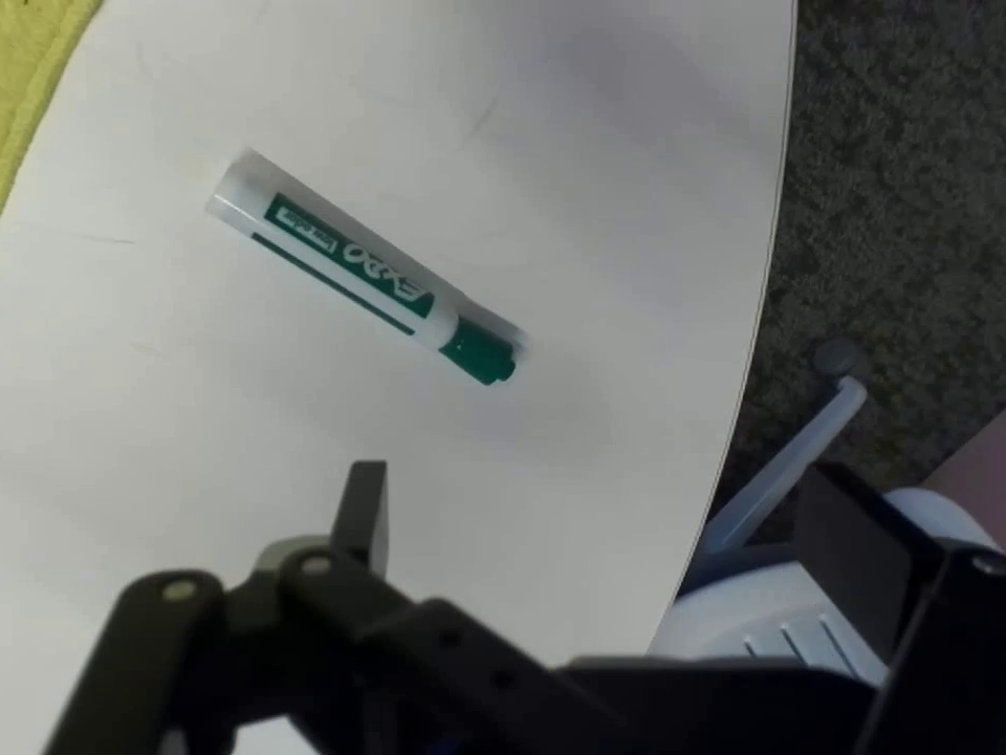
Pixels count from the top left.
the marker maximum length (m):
0.12
